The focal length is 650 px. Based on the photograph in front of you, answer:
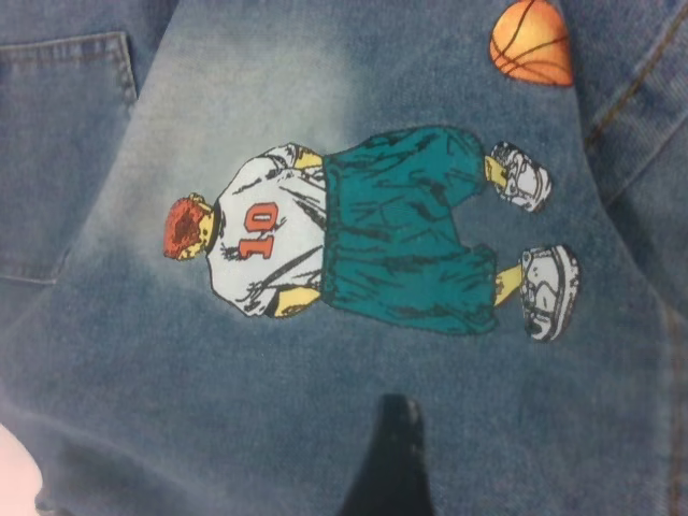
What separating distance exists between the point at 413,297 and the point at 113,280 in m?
0.133

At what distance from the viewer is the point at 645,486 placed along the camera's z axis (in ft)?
0.562

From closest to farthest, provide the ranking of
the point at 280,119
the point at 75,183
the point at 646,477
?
the point at 646,477, the point at 280,119, the point at 75,183

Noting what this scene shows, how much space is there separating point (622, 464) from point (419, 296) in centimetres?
7.2

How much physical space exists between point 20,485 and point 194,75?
197 millimetres

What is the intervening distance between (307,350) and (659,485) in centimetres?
10.9

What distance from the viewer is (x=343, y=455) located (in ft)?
0.686

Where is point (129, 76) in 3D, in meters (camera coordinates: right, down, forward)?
(-0.093, -0.083, 0.292)

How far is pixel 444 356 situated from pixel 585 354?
0.130ft

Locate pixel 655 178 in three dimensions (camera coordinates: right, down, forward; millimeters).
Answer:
(93, -25, 194)

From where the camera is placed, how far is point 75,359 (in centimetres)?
27.4

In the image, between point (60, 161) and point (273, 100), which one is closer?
point (273, 100)

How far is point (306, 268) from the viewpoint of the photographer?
220mm

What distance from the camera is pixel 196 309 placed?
0.249m

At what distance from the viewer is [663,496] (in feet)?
0.558

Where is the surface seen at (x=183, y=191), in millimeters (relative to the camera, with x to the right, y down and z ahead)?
(-62, -29, 261)

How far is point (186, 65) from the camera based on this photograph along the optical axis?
0.262 metres

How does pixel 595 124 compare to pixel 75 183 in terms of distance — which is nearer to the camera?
pixel 595 124

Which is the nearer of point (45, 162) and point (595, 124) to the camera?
point (595, 124)

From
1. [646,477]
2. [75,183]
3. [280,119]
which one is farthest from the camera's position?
[75,183]

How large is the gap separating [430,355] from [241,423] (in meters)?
0.073

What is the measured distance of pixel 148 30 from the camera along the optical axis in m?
0.284

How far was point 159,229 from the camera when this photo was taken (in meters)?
0.263
